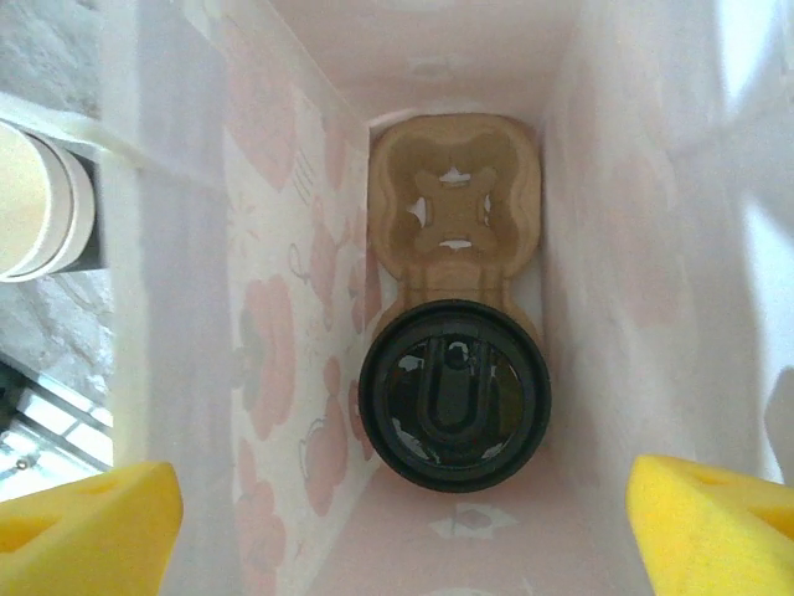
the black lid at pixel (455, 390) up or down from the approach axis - Down.
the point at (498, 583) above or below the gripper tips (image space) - Below.
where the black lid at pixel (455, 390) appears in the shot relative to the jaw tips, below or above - Above.
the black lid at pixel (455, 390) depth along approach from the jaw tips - 11 cm.
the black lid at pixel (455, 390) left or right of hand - Right.
